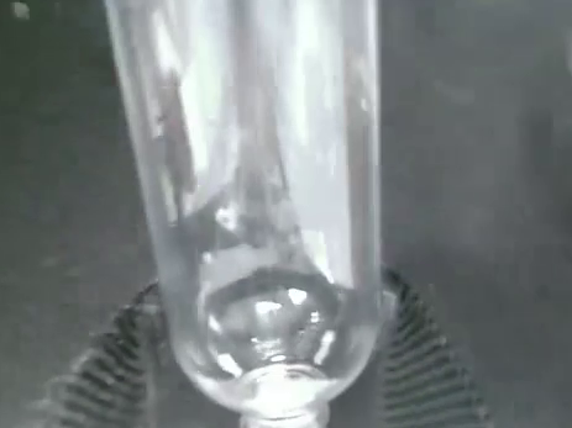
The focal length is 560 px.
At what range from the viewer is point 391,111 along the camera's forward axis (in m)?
0.134

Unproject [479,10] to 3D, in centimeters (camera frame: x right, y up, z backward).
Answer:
(4.3, 4.5, -12.5)

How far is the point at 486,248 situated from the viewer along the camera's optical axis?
147mm

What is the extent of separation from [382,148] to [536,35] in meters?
0.043

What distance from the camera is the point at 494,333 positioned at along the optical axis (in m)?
0.156

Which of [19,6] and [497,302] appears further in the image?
[497,302]

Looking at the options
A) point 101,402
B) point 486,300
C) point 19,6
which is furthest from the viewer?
point 486,300

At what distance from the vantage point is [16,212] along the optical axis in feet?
0.460

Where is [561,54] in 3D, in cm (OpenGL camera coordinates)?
(6.4, 3.7, -13.0)

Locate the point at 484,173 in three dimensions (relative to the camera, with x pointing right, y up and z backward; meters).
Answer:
(0.050, 0.010, -0.140)

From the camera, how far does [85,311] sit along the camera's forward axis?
0.149 metres

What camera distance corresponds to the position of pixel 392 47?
128 millimetres

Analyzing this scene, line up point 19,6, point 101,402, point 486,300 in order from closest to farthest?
1. point 101,402
2. point 19,6
3. point 486,300

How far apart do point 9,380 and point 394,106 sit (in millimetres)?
127

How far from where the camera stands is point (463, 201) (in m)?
0.143

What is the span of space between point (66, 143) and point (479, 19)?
0.328 ft

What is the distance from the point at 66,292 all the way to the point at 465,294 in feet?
0.349

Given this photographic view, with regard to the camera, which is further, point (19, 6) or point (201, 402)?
point (201, 402)

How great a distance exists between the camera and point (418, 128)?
135mm

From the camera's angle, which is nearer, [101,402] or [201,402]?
[101,402]

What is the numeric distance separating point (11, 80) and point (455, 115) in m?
0.104

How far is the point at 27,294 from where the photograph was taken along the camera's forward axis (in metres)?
0.147

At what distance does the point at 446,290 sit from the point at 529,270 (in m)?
0.023
